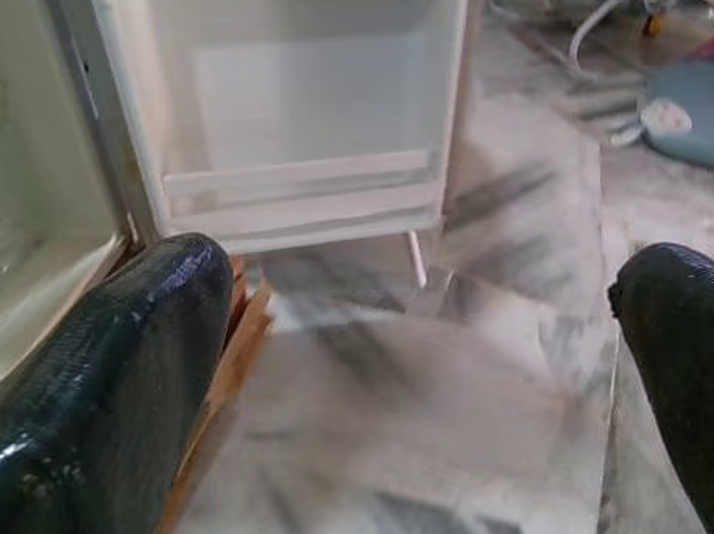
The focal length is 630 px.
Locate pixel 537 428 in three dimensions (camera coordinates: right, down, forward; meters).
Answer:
(0.272, 0.243, 0.957)

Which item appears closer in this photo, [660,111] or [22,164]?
[22,164]

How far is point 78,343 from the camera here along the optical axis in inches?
2.64

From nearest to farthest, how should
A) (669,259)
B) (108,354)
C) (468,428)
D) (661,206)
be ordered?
(108,354) → (669,259) → (468,428) → (661,206)

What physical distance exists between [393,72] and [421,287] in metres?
0.484

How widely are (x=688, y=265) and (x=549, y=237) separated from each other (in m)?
1.223

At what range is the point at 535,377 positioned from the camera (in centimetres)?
102.0

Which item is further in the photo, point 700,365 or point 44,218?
point 44,218

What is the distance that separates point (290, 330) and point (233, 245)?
288mm

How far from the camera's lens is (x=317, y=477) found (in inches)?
35.60

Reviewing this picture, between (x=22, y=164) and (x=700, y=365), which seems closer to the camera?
(x=700, y=365)

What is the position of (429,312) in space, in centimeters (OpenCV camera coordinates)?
(12.8, 7.8, 110.9)

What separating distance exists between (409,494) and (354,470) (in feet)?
0.271

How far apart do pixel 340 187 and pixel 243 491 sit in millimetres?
437

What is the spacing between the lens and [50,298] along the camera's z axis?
2.640ft

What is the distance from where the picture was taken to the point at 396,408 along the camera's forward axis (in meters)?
0.977

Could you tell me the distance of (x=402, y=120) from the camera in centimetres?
79.9

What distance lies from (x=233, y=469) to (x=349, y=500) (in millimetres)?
170

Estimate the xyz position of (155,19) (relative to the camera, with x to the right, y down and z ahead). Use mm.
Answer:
(-202, -249, 626)

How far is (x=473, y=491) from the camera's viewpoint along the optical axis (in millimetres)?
892

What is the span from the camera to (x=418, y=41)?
719 mm

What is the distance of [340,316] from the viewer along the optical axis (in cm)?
109.3

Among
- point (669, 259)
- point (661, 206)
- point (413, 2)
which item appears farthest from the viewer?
point (661, 206)
